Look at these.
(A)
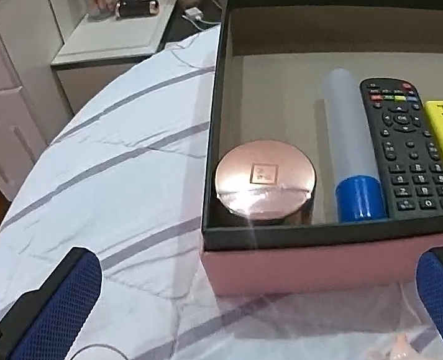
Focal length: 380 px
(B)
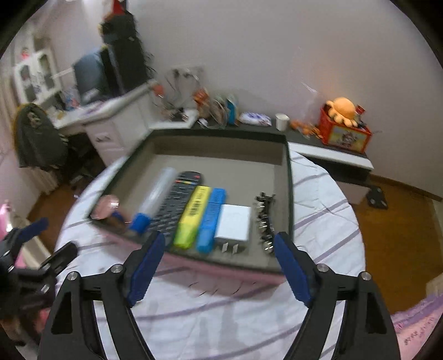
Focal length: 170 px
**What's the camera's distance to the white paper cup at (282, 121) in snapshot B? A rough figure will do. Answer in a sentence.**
It's roughly 917 mm from the lens.

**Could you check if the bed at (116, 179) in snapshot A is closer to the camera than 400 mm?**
Yes.

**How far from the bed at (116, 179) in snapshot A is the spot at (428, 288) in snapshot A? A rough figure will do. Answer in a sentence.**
It comes to 199 mm.

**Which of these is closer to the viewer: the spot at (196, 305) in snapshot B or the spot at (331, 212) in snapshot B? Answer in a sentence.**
Pretty sure it's the spot at (196, 305) in snapshot B.

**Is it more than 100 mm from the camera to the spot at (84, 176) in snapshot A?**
Yes.

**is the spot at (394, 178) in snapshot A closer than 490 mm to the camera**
Yes.

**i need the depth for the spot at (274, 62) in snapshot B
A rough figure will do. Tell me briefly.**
Roughly 772 mm from the viewpoint.

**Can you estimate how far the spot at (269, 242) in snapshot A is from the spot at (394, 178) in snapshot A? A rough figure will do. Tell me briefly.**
~95 mm

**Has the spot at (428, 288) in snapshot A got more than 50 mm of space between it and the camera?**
Yes.

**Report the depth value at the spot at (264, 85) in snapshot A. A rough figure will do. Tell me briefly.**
Roughly 292 mm from the viewpoint.

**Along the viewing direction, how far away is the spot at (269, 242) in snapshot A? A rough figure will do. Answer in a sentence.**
I'd say 152 mm.

